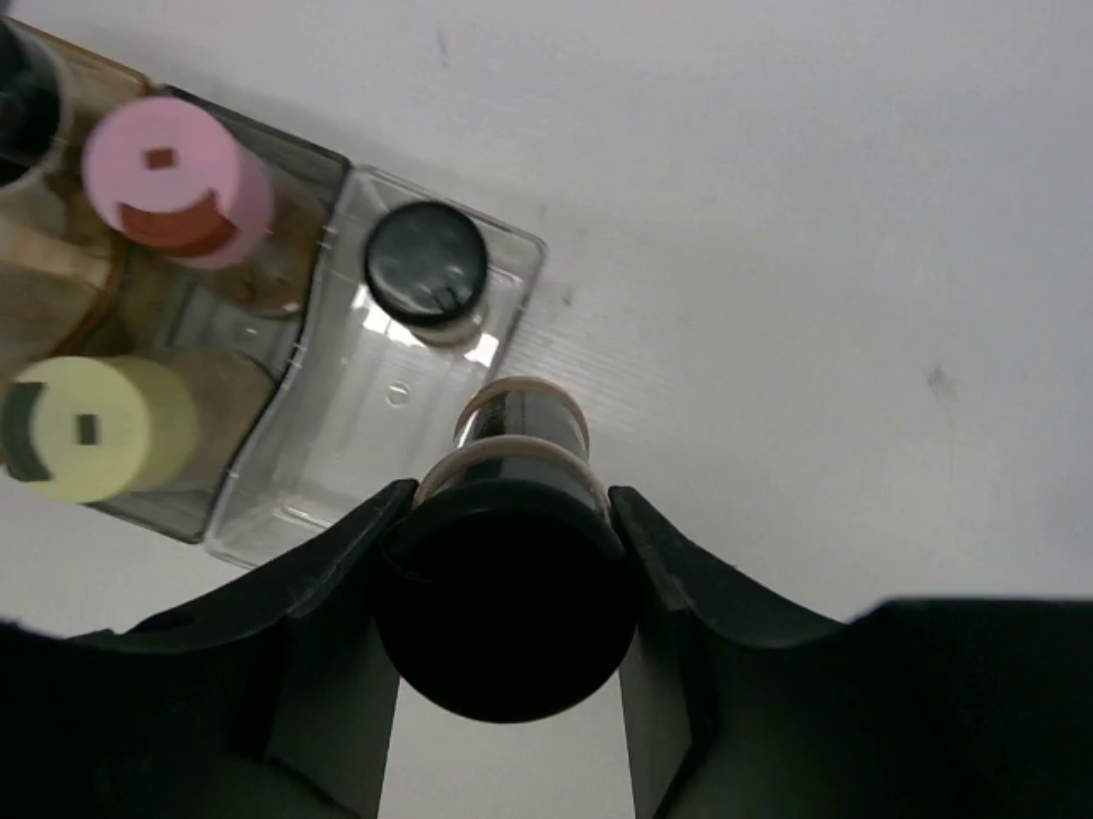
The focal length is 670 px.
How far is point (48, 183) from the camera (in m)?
0.236
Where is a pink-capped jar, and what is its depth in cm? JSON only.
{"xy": [168, 178], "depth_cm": 20.1}
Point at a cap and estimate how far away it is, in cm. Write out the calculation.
Position in the image: (93, 427)
Edge pixels: (99, 359), (99, 499)
Apparent size = 499 - 359 = 140 px
Real size ≈ 4.3 cm
Distance from the camera = focal length * real size / apparent size = 670 * 4.3 / 140 = 20.6 cm
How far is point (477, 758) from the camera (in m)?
0.321
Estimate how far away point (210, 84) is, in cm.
30.7
